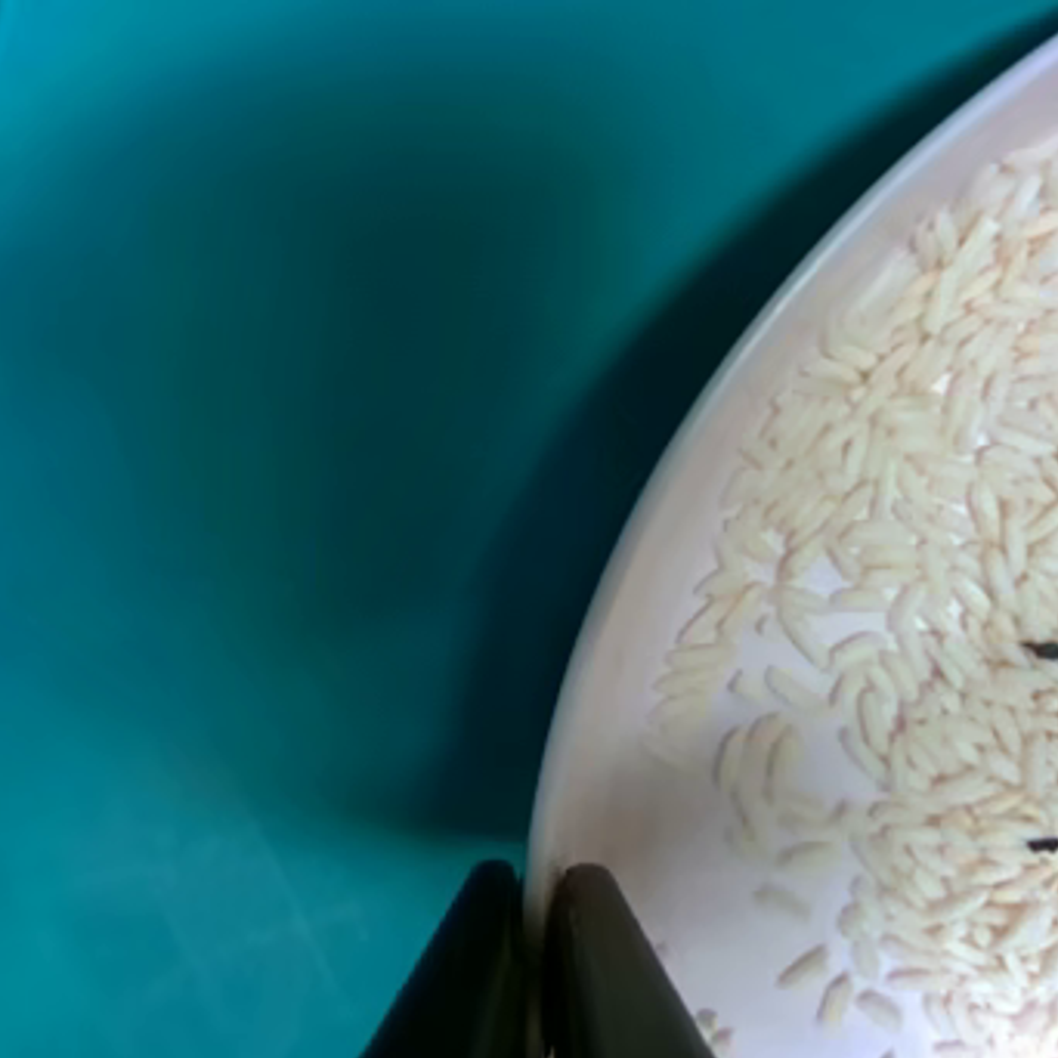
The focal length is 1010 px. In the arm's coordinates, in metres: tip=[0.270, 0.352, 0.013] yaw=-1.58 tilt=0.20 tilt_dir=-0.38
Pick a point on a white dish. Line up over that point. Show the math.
White dish: at (629, 815)
Spot straight below the gripper: (527, 866)
Offset right in the picture ~ 0.010 m
Offset up in the picture ~ 0.007 m
Picture right, in the arm's axes = (cos(yaw), sin(yaw)) = (cos(-1.58), sin(-1.58)) = (-0.009, -1.000)
Picture up, in the arm's axes = (-sin(yaw), cos(yaw)) = (1.000, -0.009)
Move = offset right * picture right + offset up * picture up = 0.010 * (-0.009, -1.000) + 0.007 * (1.000, -0.009) = (0.007, -0.010) m
New position = tip + move = (0.270, 0.352) + (0.007, -0.010) = (0.277, 0.342) m
Distance to move = sqrt(0.007**2 + (-0.010)**2) = 0.012 m
Lined up to begin with (within 0.02 m)? 0.012 < 0.02, so yes
